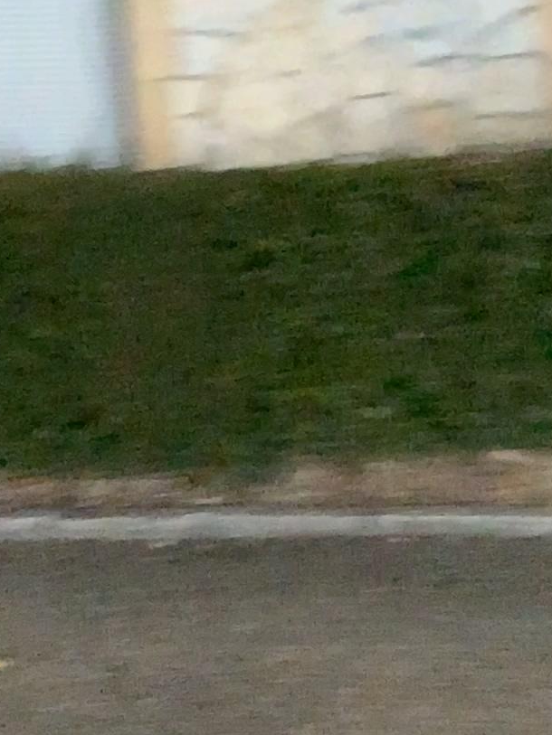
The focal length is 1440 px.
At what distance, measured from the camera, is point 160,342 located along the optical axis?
10.9 ft

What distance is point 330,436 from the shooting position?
3.37 meters

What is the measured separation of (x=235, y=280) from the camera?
3.27 meters

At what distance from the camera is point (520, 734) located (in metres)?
2.52

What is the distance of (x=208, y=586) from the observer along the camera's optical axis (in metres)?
3.09

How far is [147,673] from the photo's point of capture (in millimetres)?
2769

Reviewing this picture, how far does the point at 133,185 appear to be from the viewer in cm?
325

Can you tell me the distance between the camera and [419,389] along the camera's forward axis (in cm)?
330

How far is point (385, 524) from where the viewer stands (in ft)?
10.9

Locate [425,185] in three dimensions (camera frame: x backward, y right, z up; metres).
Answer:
(-3.17, 0.32, 0.40)
